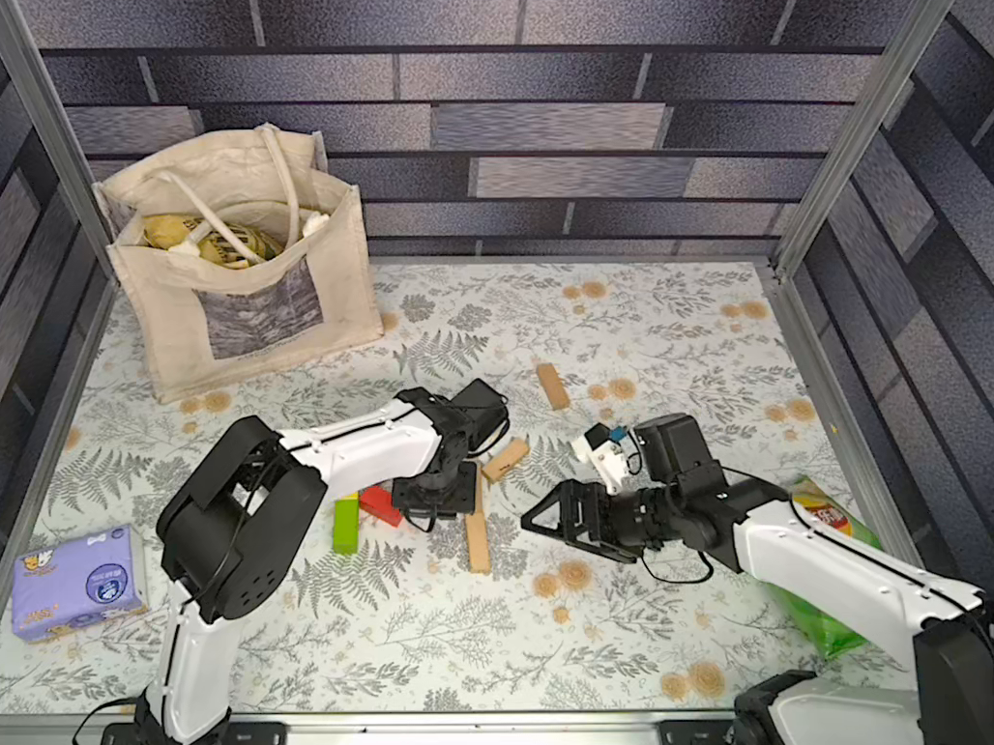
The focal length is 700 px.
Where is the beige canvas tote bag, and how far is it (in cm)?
(237, 253), 91.5 cm
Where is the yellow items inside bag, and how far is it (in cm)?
(163, 232), 92.3 cm
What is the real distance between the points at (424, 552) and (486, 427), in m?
0.225
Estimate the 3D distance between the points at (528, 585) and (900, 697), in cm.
41.6
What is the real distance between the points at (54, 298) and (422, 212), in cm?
59.9
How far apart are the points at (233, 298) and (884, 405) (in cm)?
93.1
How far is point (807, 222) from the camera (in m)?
1.184
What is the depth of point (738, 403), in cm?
105.3
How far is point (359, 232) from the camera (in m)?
0.955
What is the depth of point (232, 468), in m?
0.537
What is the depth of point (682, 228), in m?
1.235
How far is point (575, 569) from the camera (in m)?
0.894
